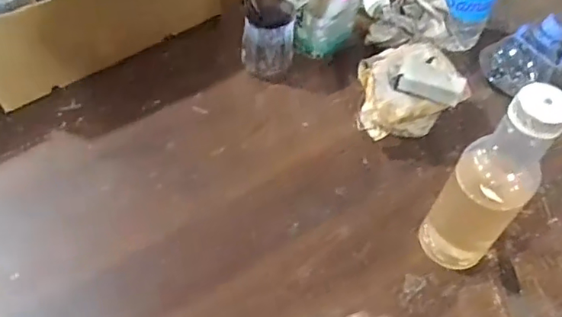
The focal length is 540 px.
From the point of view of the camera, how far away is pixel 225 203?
0.56 m

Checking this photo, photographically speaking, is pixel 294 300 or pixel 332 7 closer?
pixel 294 300

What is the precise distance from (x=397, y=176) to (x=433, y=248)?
0.316 feet

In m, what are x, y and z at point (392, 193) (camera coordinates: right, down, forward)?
(0.120, 0.038, 0.583)

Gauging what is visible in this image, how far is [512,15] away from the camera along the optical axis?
821 mm

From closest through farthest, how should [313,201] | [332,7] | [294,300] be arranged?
[294,300] → [313,201] → [332,7]

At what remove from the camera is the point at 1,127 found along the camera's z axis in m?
0.59

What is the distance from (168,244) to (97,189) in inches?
3.85

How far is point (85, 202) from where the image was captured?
54.4cm

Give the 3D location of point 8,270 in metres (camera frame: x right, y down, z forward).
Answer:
(-0.253, 0.104, 0.489)

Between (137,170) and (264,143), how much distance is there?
0.465 ft

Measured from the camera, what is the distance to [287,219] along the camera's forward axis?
1.802 feet

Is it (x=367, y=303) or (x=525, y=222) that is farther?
(x=525, y=222)

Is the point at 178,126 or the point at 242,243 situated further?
the point at 178,126

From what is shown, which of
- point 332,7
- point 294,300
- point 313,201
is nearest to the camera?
point 294,300

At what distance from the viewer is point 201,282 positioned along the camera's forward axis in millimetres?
512

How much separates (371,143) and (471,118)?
0.13 metres

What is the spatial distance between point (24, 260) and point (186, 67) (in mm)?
295

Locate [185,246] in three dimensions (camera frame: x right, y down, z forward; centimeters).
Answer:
(-9.5, 8.8, 53.3)

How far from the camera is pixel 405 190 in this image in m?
0.59

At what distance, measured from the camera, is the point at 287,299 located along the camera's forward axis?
0.50 meters

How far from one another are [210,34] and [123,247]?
306 mm

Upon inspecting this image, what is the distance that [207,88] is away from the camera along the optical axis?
0.65 metres
